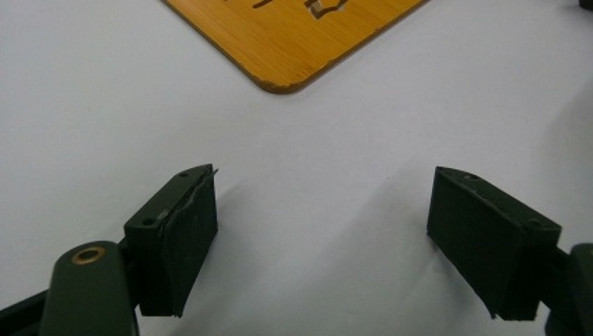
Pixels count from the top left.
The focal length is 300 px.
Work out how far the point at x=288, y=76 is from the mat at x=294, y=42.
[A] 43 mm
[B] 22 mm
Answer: [B] 22 mm
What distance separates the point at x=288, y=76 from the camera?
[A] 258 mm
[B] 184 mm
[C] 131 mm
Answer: [C] 131 mm
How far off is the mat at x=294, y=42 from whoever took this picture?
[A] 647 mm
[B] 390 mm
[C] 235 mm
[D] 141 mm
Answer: [D] 141 mm
